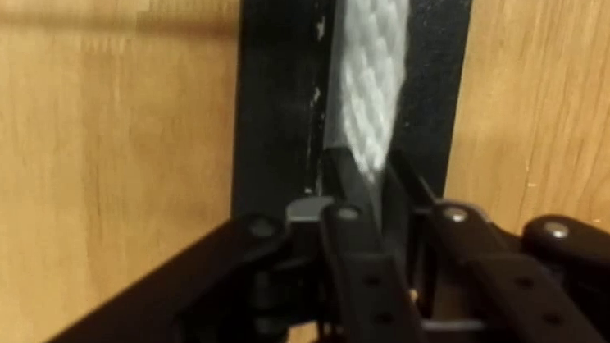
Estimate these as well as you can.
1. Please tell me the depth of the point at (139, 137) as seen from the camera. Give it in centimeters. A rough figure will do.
About 24 centimeters.
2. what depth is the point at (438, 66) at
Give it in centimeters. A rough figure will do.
About 18 centimeters from the camera.
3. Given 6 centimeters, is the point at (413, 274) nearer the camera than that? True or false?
false
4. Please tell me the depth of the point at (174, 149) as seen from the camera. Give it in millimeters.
239 millimeters from the camera.
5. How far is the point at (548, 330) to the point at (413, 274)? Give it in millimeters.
Straight line: 50 millimeters.
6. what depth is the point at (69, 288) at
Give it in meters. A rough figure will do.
The camera is 0.25 meters from the point at (69, 288).
